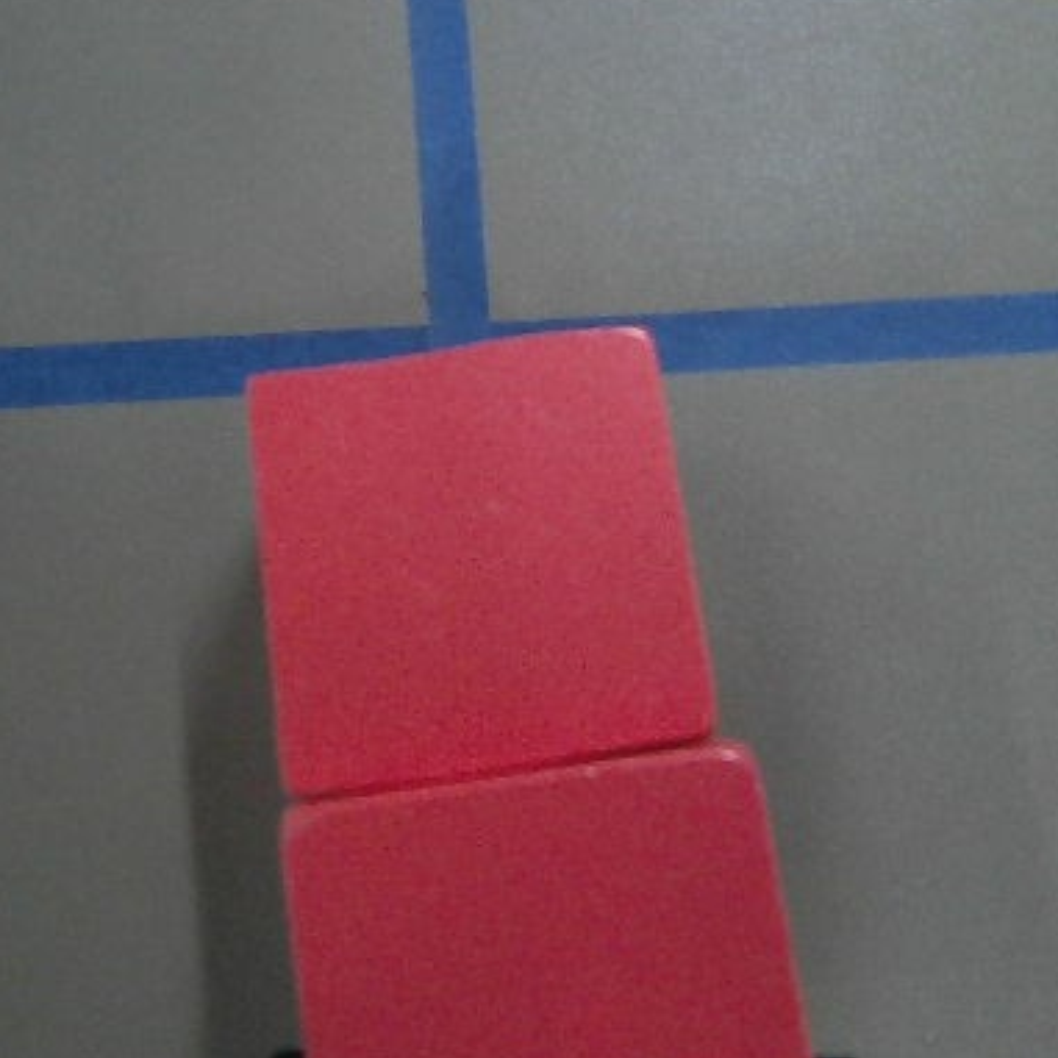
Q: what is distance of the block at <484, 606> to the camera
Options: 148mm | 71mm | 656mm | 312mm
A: 148mm
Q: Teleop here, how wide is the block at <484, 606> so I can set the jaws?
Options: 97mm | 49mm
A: 49mm
